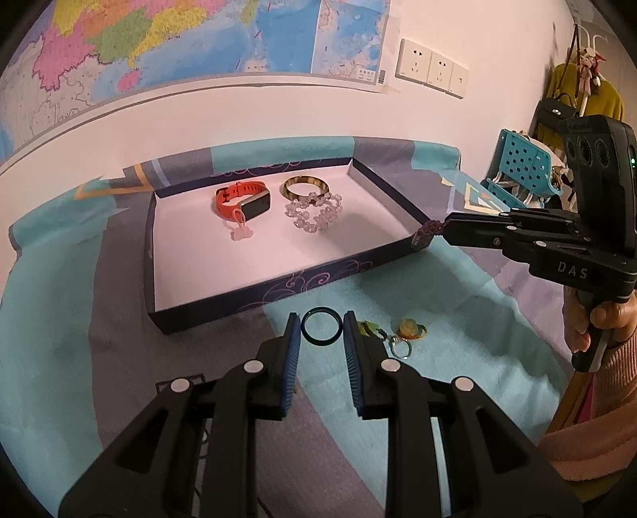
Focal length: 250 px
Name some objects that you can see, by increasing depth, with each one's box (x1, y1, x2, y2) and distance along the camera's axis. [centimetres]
- white shallow box: [144, 161, 428, 334], 20.2 cm
- red smart band: [216, 181, 271, 222], 26.2 cm
- gold bangle bracelet: [282, 176, 329, 202], 32.9 cm
- white wall socket: [396, 39, 432, 84], 33.9 cm
- white wall socket: [426, 52, 453, 92], 38.6 cm
- white wall socket: [448, 63, 469, 98], 39.9 cm

